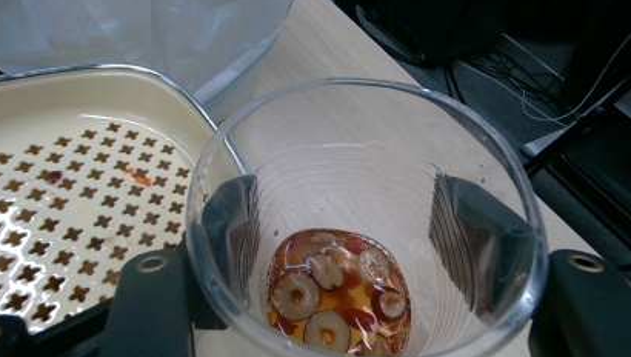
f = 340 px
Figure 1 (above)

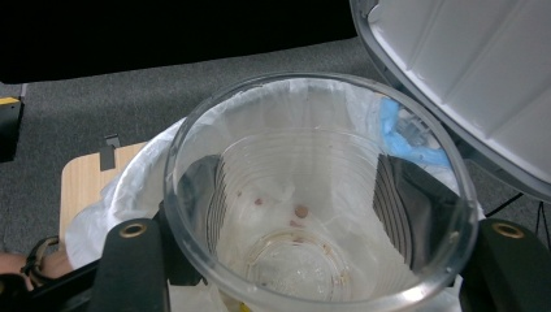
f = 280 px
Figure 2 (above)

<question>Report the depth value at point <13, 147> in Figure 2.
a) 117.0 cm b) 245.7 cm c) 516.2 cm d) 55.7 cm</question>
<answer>a</answer>
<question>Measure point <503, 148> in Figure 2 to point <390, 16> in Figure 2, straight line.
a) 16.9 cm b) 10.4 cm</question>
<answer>b</answer>
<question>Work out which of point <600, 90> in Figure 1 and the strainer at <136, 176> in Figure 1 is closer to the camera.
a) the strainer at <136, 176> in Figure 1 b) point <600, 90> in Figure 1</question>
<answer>a</answer>
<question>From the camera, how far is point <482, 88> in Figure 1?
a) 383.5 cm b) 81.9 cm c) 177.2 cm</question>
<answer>c</answer>
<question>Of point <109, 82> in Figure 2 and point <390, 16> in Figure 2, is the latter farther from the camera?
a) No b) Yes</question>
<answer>a</answer>
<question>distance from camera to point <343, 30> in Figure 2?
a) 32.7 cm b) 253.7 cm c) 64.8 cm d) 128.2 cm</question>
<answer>d</answer>
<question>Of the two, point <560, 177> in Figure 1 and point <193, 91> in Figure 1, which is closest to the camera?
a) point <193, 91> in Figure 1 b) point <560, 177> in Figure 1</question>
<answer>a</answer>
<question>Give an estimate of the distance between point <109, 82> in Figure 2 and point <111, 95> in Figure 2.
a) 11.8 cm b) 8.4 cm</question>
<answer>b</answer>
